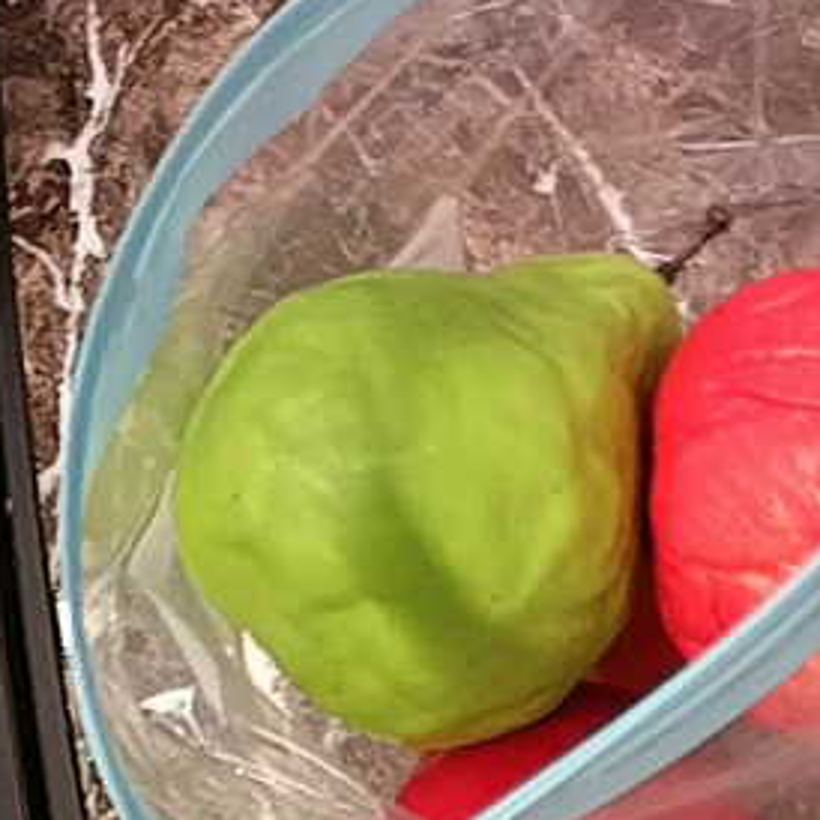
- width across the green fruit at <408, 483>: 6 cm
